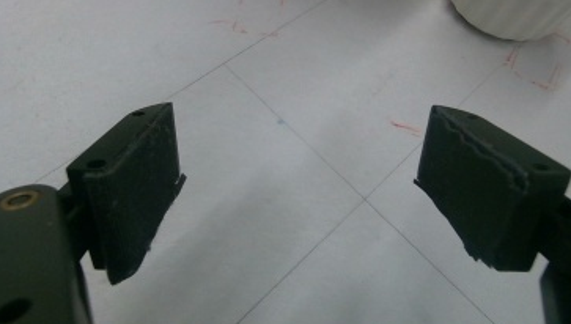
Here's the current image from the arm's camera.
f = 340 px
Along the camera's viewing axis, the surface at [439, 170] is 9.6 centimeters out.
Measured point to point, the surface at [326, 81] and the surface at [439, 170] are 8.6 centimeters apart.
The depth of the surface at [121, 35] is 16.9 centimeters.
